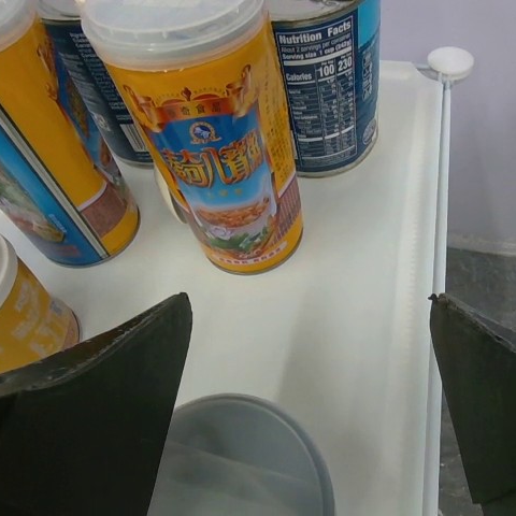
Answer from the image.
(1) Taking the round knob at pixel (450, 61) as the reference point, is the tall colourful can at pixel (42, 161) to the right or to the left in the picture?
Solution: Left.
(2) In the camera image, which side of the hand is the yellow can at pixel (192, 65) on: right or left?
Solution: Left.
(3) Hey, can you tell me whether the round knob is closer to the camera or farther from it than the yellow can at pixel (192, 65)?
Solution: Farther.
